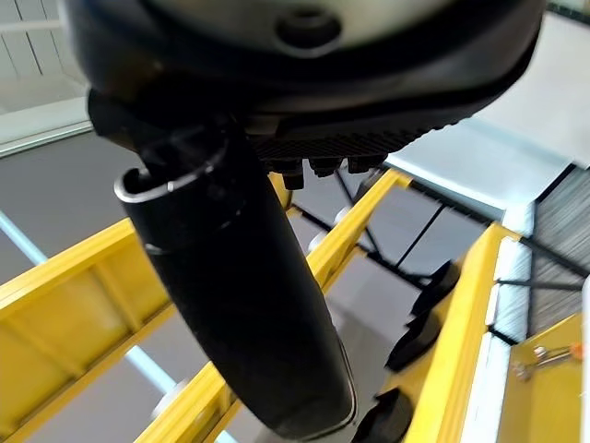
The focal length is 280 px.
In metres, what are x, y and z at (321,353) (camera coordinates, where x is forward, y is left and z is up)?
(0.067, -0.007, -0.030)

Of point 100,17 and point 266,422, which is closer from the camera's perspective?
point 100,17

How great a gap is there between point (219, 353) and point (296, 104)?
54 mm

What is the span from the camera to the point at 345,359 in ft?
0.275

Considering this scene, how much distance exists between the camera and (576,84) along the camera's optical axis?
56.70 inches

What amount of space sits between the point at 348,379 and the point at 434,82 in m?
0.077

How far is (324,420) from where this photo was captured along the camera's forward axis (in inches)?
3.00

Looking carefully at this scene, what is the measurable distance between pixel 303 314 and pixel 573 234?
6.879 ft

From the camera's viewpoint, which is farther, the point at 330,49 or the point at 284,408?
the point at 284,408

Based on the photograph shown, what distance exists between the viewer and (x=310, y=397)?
0.070 m

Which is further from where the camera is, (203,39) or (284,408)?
(284,408)

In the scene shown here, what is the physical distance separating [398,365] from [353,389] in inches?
34.44

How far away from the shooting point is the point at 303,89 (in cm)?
4.9

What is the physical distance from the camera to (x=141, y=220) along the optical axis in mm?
53

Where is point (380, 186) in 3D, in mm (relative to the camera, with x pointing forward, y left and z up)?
(965, -301, 152)

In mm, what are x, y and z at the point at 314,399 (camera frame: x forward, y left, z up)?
(71, -5, -43)

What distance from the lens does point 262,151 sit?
7.5 cm

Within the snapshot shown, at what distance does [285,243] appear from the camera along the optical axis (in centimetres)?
6.1

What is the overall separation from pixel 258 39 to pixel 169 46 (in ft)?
0.046

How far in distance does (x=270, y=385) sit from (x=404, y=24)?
7.5 centimetres

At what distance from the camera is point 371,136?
6.5 cm
